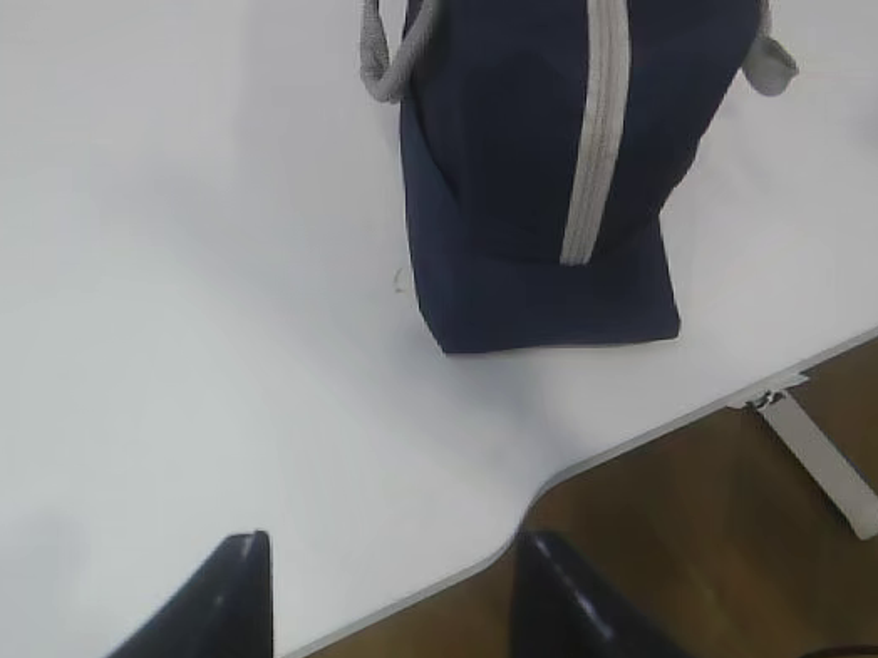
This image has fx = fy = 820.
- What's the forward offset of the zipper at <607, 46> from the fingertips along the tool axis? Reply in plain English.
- The gripper's remaining advance to be level with the zipper at <607, 46> is 25.7 centimetres.
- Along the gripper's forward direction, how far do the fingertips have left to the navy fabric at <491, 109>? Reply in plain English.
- Depth-wise, along the approach, the navy fabric at <491, 109> lies in front of the fingers by 26.8 centimetres.
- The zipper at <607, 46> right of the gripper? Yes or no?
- yes
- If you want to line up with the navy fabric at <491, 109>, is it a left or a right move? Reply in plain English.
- Horizontally, the navy fabric at <491, 109> is offset from the gripper to the right.
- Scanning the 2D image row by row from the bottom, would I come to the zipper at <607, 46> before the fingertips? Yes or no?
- No.
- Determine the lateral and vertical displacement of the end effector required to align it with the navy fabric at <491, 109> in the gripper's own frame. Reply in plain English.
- Aligning the claw with the navy fabric at <491, 109> in the tool frame takes 4.4 centimetres to the right and 5.2 centimetres up.
